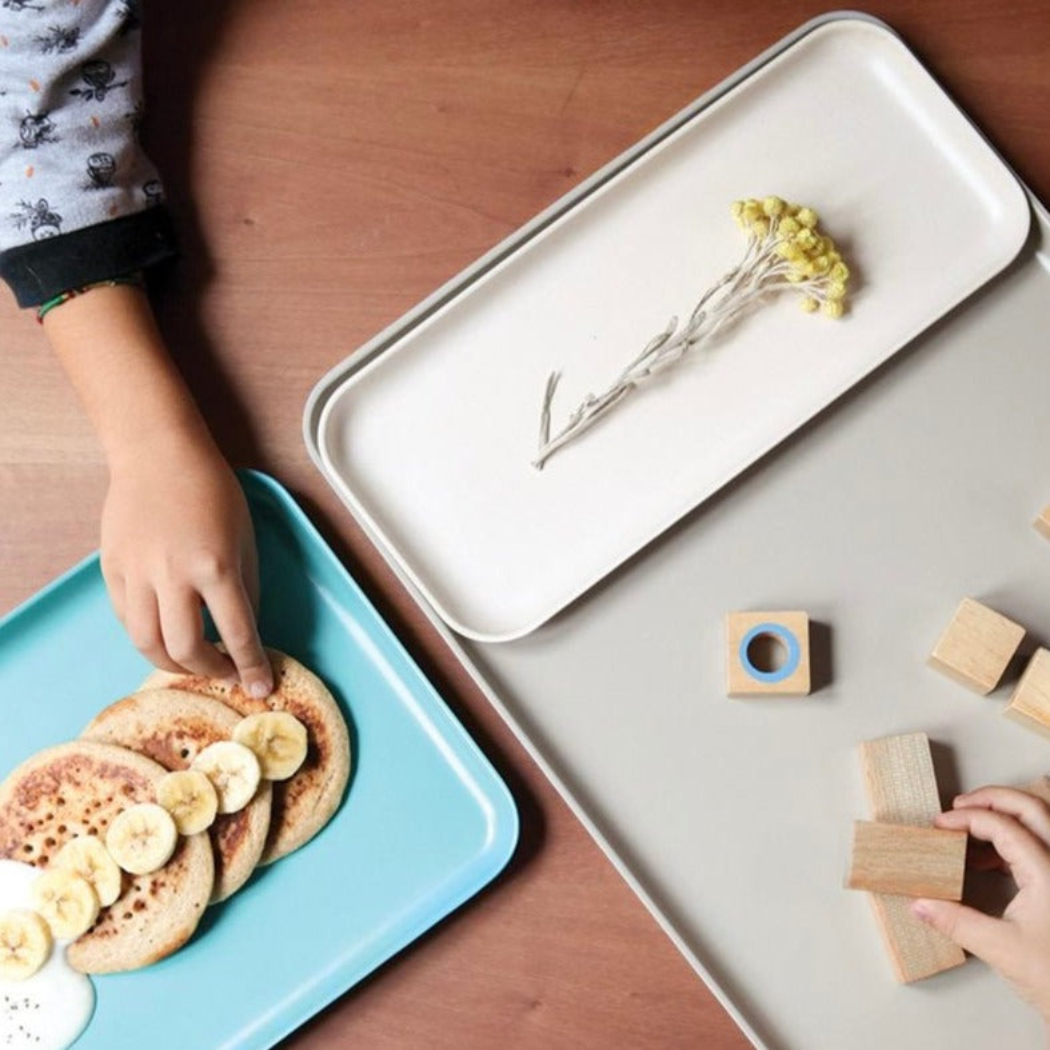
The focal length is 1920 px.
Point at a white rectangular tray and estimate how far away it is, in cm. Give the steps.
Location: (625, 291)
Edge pixels: (379, 542), (955, 110)
Apparent size = sqrt((955 - 379)^2 + (542 - 110)^2) = 720 px
Real size: about 30.8 cm
Depth = focal length * real size / apparent size = 1920 * 30.8 / 720 = 82.1 cm
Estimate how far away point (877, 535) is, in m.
0.82
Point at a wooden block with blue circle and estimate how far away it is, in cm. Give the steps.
Location: (767, 654)
Edge pixels: (757, 613), (778, 695)
Apparent size = sqrt((778 - 757)^2 + (695 - 613)^2) = 85 px
Real size: about 3.5 cm
Depth = focal length * real size / apparent size = 1920 * 3.5 / 85 = 79.1 cm
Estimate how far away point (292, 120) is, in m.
0.83
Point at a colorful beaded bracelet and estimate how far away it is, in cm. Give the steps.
Location: (86, 288)
Edge pixels: (36, 310), (142, 275)
Apparent size = sqrt((142 - 36)^2 + (310 - 275)^2) = 112 px
Real size: about 4.6 cm
Depth = focal length * real size / apparent size = 1920 * 4.6 / 112 = 78.9 cm
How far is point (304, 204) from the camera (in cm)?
83.0
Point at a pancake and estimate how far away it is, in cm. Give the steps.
Location: (320, 758)
Edge pixels: (267, 651), (328, 819)
Apparent size = sqrt((328 - 267)^2 + (819 - 651)^2) = 179 px
Real size: about 7.5 cm
Depth = focal length * real size / apparent size = 1920 * 7.5 / 179 = 80.4 cm
